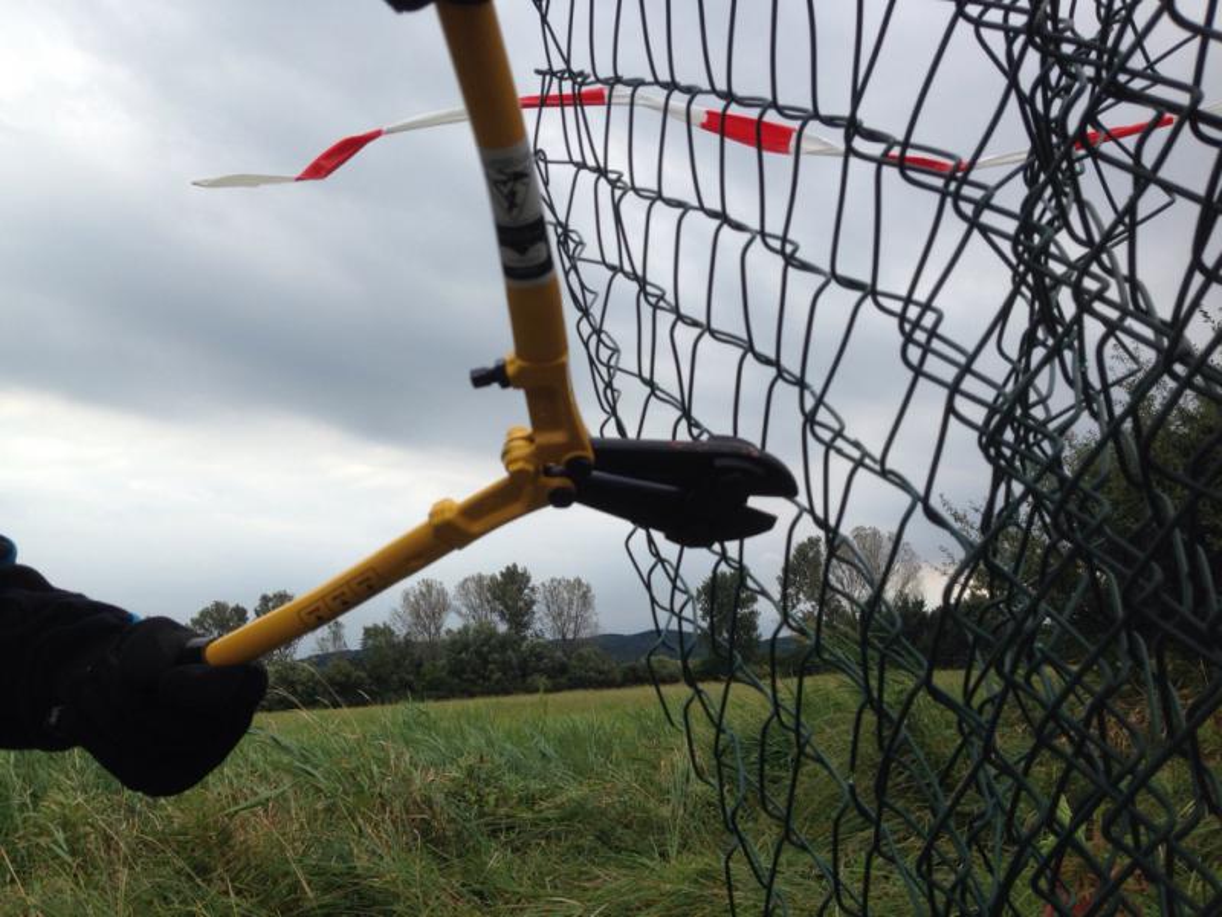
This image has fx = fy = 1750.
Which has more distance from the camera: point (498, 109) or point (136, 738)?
point (136, 738)
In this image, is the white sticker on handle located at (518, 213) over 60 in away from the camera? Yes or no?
no
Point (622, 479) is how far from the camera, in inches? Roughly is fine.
42
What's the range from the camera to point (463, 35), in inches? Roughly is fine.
35
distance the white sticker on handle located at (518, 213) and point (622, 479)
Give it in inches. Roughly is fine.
8
